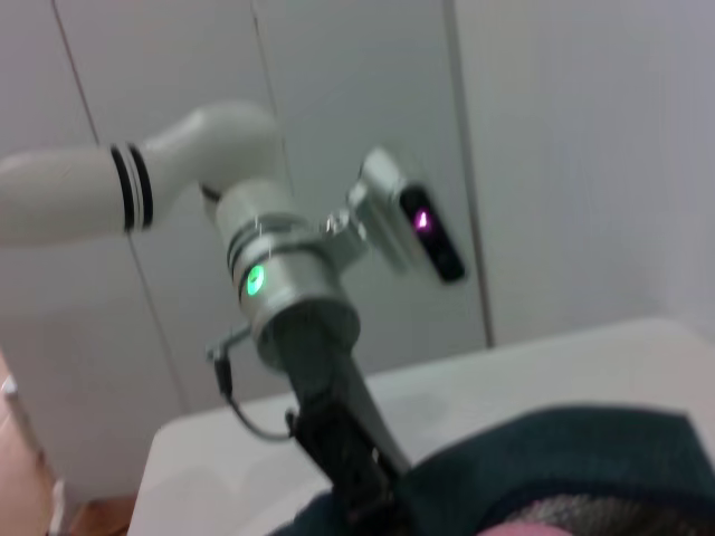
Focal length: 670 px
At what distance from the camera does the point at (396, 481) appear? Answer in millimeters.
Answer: 304 mm
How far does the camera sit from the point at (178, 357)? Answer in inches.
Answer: 63.2 in
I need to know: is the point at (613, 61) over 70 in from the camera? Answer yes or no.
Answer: No
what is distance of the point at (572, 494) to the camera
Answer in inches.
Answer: 10.5 in
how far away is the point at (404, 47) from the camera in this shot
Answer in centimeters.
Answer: 131.9 cm
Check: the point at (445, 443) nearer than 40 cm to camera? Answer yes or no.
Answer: No
